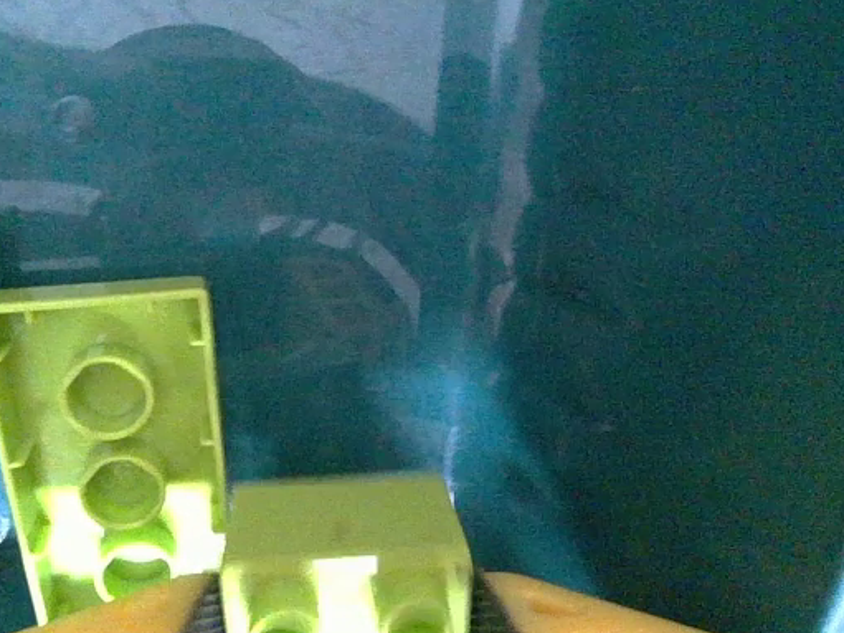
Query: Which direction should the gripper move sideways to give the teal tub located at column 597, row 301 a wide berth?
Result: left
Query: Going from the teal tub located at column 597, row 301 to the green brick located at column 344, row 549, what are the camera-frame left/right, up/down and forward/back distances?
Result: 3.7 centimeters left, 3.3 centimeters down and 1.2 centimeters back
